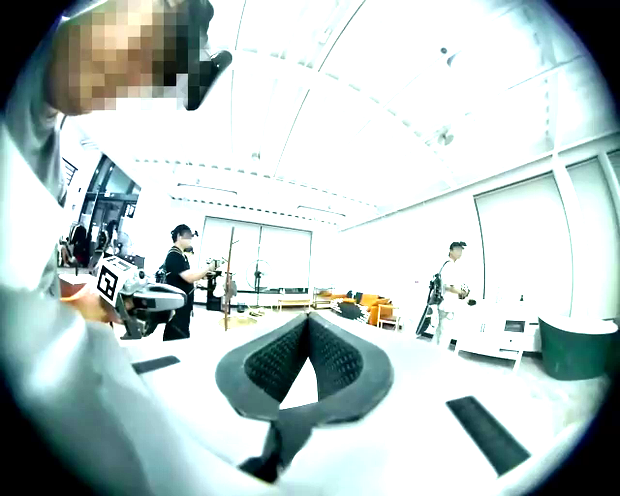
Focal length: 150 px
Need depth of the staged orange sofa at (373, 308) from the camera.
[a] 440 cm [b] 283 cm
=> [b]
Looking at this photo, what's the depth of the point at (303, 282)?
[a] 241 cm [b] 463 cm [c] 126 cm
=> [b]
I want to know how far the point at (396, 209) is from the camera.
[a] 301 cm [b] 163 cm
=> [a]
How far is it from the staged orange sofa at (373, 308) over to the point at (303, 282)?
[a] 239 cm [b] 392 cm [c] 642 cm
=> [a]
